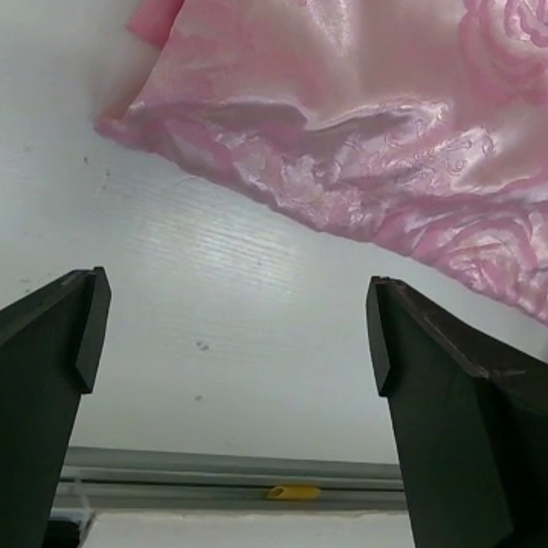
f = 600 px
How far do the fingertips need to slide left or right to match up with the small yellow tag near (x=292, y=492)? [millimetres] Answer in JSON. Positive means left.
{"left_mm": -31}
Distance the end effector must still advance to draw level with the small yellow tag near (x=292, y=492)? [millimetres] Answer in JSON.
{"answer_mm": 45}
